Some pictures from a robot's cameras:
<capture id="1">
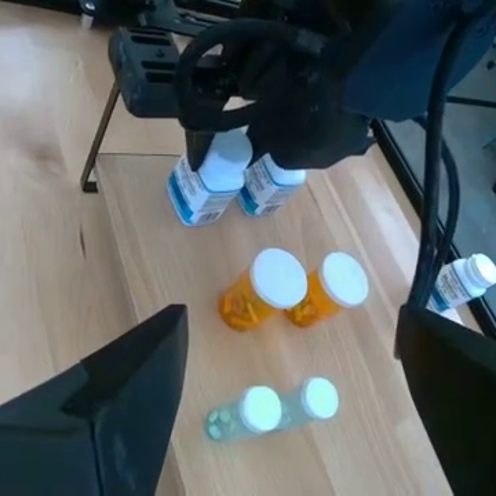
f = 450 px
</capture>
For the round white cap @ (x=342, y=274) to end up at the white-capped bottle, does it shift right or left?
left
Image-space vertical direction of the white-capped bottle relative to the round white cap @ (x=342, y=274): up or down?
up
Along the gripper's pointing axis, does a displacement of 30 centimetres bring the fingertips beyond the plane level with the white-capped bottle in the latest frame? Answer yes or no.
yes
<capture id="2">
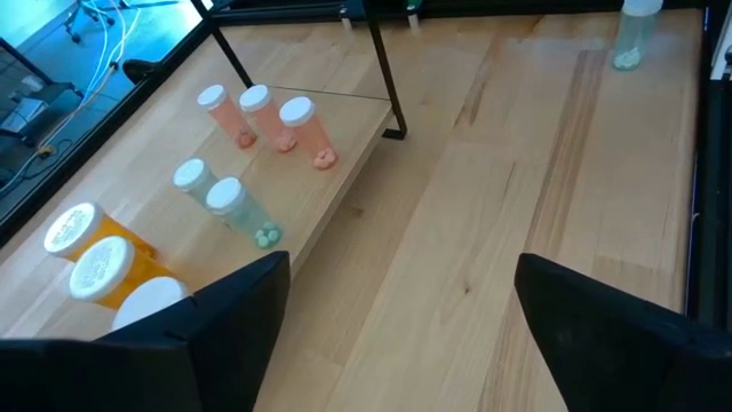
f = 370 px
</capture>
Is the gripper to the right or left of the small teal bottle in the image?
left
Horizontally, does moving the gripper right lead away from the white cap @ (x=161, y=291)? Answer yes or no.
yes
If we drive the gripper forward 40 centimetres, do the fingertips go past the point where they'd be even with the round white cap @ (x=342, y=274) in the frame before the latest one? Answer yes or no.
yes
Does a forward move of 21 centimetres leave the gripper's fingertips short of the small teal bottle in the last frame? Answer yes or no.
yes
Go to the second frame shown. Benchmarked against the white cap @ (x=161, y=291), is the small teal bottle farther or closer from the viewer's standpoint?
farther
